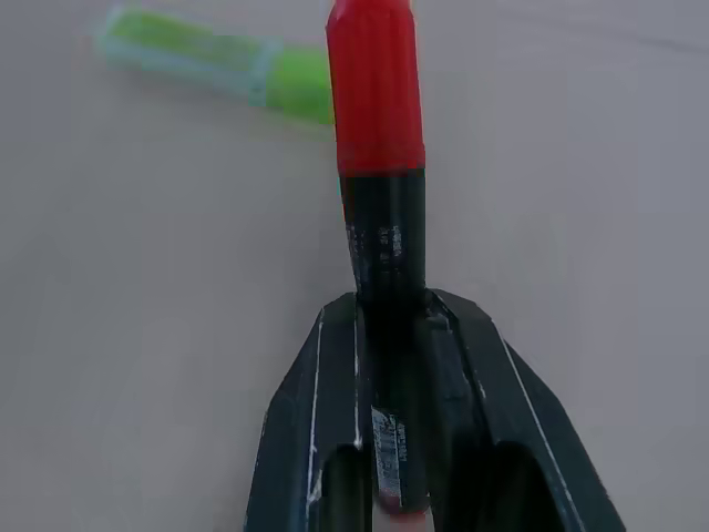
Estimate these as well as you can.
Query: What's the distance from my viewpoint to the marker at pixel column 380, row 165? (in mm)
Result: The camera is 74 millimeters from the marker at pixel column 380, row 165.
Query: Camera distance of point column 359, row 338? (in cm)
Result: Around 7.3 centimeters.
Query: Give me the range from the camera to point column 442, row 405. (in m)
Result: Somewhere near 0.061 meters.
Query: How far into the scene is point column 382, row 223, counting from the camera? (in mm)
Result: 77 millimeters or so.
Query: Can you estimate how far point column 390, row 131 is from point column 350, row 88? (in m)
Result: Somewhere around 0.010 meters.
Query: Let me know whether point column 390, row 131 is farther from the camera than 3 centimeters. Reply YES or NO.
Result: YES
